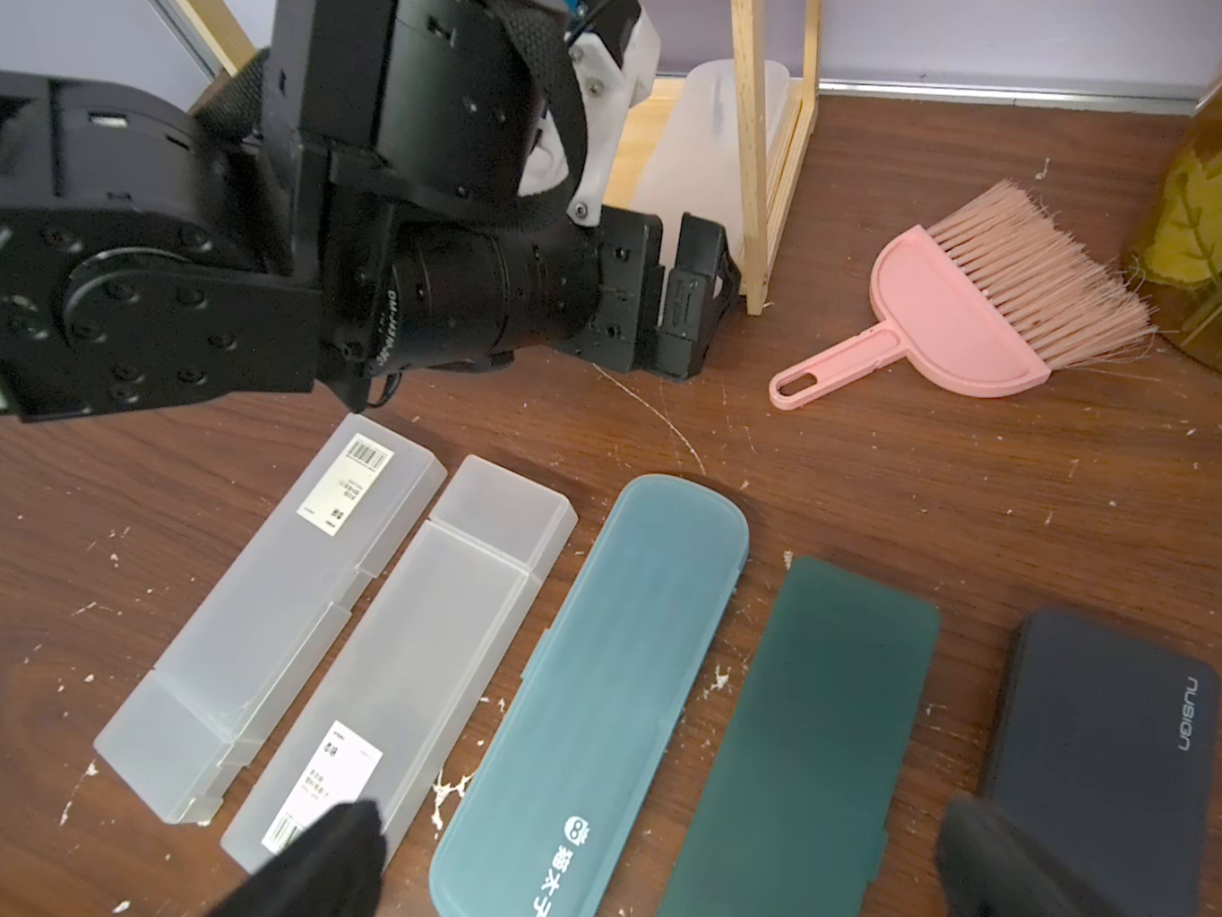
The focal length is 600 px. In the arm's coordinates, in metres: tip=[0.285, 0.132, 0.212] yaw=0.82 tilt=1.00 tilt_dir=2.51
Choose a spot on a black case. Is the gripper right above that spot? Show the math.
Black case: pixel (1107, 722)
Going straight down, the gripper lands at: (722, 861)
Error right in the picture ≈ 0.155 m
Error up in the picture ≈ 0.045 m
Picture right, in the arm's axes = (cos(yaw), sin(yaw)) = (cos(0.82), sin(0.82)) = (0.682, 0.731)
Picture up, in the arm's axes = (-sin(yaw), cos(yaw)) = (-0.731, 0.682)
Move = error right * picture right + error up * picture up = 0.155 * (0.682, 0.731) + 0.045 * (-0.731, 0.682) = (0.073, 0.144) m
Target = tip + move = (0.285, 0.132) + (0.073, 0.144) = (0.358, 0.276) m
Length of the move = sqrt(0.073^2 + 0.144^2) = 0.161 m
Lined up (within 0.02 m)? 0.161 >= 0.02, so no
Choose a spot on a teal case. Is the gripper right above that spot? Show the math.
Teal case: pixel (540, 826)
Going straight down, the gripper lands at: (722, 861)
Error right in the picture ≈ -0.081 m
Error up in the picture ≈ 0.012 m
Picture right, in the arm's axes = (cos(yaw), sin(yaw)) = (cos(0.82), sin(0.82)) = (0.682, 0.731)
Picture up, in the arm's axes = (-sin(yaw), cos(yaw)) = (-0.731, 0.682)
Move = error right * picture right + error up * picture up = -0.081 * (0.682, 0.731) + 0.012 * (-0.731, 0.682) = (-0.064, -0.051) m
Target = tip + move = (0.285, 0.132) + (-0.064, -0.051) = (0.221, 0.081) m
Length of the move = sqrt((-0.064)^2 + (-0.051)^2) = 0.082 m
Lined up (within 0.02 m)? 0.082 >= 0.02, so no
